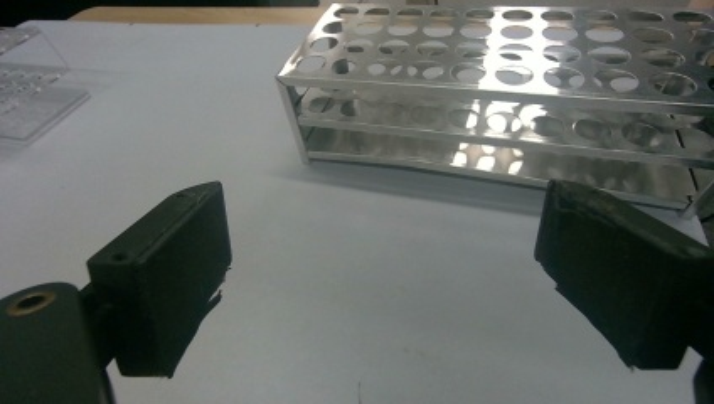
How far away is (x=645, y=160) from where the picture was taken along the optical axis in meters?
0.188

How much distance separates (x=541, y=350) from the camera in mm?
170

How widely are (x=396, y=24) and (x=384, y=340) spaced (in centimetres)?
19.7

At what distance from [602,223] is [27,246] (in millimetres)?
331

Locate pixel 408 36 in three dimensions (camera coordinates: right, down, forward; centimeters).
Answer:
(3.2, -10.4, 22.9)

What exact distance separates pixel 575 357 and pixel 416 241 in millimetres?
95

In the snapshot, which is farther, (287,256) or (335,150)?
(335,150)

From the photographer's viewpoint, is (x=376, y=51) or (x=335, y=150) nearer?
(x=376, y=51)

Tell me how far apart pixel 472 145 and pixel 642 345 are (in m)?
0.181

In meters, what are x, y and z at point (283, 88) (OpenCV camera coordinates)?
(-0.045, -0.070, 0.226)

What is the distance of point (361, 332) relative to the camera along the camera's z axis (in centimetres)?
18.6

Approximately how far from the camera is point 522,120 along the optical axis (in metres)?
0.201

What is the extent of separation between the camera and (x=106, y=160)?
30.6cm

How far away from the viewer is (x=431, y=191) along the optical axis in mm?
243

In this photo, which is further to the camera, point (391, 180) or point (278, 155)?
point (278, 155)

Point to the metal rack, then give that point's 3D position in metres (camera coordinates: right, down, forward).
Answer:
[522,93], at (0.083, -0.054, 0.183)

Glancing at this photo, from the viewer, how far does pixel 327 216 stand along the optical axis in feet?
0.783

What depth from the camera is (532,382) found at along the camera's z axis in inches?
6.37
